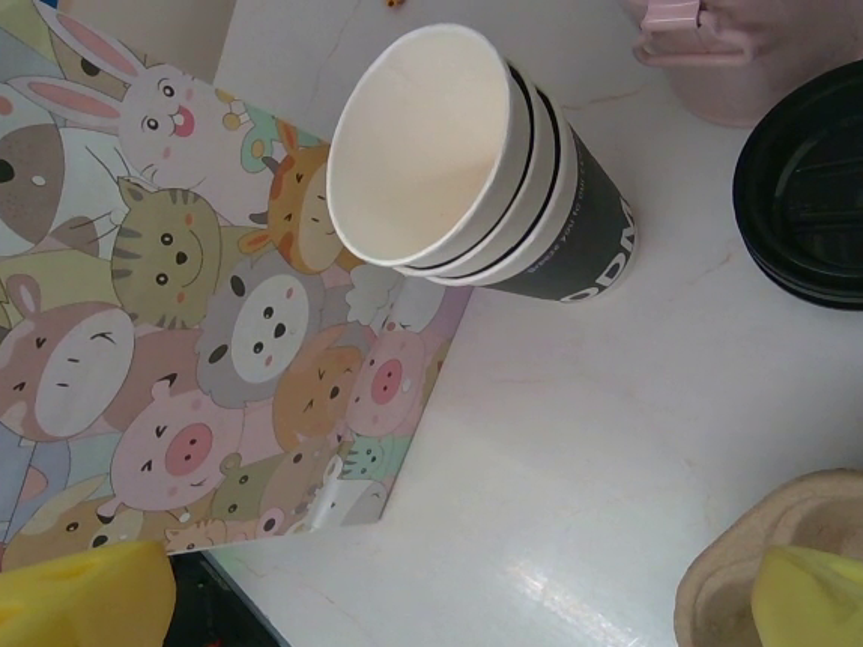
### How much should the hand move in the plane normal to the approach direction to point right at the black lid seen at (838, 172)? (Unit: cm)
Right 14.8 cm, up 3.5 cm.

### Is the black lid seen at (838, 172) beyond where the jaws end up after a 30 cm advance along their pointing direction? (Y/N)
N.

